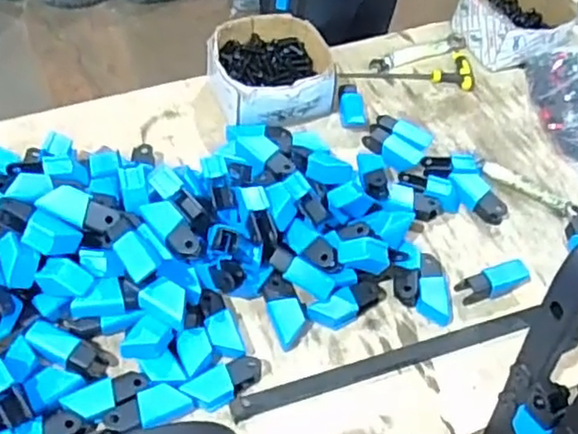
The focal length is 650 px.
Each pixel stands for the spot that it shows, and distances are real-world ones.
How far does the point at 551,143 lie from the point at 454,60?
8.16 inches

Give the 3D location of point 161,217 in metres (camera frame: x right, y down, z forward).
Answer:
(-0.138, 0.001, 0.697)

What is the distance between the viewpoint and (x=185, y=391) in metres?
0.649

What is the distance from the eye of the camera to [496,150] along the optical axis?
924 mm

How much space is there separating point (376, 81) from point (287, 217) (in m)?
0.374

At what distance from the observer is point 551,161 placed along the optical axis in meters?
0.936

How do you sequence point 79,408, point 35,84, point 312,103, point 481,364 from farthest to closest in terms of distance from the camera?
point 35,84 → point 312,103 → point 481,364 → point 79,408

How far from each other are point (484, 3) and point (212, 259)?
0.646m

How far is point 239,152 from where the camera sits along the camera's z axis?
833mm

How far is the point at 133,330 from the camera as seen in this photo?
653 millimetres

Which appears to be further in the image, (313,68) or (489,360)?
(313,68)

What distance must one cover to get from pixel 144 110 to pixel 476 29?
0.553 m

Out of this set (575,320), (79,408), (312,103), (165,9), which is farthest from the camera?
(165,9)

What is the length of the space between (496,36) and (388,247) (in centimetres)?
47.3

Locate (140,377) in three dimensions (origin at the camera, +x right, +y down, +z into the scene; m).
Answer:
(-0.151, 0.164, 0.655)

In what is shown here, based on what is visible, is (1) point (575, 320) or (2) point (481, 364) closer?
(1) point (575, 320)

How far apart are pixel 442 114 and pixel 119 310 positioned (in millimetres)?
566

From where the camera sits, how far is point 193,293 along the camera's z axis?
2.294ft

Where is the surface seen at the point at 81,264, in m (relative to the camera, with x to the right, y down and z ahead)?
(-0.219, 0.050, 0.681)

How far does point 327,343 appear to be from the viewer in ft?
2.358

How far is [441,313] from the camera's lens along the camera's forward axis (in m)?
0.726

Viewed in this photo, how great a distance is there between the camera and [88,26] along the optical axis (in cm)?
221.4

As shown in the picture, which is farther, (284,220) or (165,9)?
(165,9)
